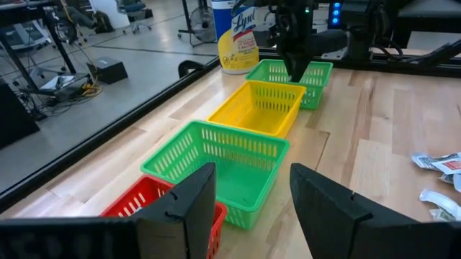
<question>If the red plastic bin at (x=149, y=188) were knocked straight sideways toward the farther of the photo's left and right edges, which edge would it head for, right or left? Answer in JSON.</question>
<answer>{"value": "right"}</answer>
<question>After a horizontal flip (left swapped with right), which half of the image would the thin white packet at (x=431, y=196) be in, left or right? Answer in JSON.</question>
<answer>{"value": "left"}</answer>
